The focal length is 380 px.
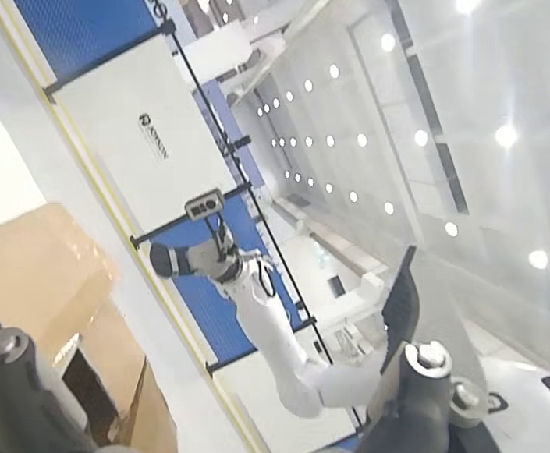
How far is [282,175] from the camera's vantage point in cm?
825.8

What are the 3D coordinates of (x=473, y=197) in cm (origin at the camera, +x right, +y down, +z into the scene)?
(299.5, -43.3, 600.1)

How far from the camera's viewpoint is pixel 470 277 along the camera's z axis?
6.515 m

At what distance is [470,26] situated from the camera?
502.2cm

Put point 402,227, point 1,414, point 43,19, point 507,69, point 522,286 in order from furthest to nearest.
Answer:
point 402,227, point 522,286, point 507,69, point 43,19, point 1,414

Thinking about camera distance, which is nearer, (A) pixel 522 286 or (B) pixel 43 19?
(B) pixel 43 19

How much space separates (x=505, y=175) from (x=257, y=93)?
488.2 cm

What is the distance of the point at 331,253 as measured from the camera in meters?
7.741

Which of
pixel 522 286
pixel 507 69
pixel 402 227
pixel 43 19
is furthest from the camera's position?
pixel 402 227

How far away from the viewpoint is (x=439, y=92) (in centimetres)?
575.6

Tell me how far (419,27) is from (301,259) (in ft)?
13.968

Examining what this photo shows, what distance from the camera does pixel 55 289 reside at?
318mm

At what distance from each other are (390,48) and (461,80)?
1.256m

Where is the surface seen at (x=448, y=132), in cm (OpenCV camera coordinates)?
(257.9, -139.8, 592.2)

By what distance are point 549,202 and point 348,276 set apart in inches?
140.94

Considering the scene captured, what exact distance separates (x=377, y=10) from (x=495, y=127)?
2487 millimetres

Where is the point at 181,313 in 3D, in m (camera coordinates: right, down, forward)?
(-0.853, 0.800, 3.336)

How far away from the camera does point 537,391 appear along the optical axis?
43.1cm

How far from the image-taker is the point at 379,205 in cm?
787.5

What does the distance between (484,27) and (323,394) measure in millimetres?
5589

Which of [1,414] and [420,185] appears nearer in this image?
[1,414]

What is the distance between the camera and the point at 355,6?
6172 mm
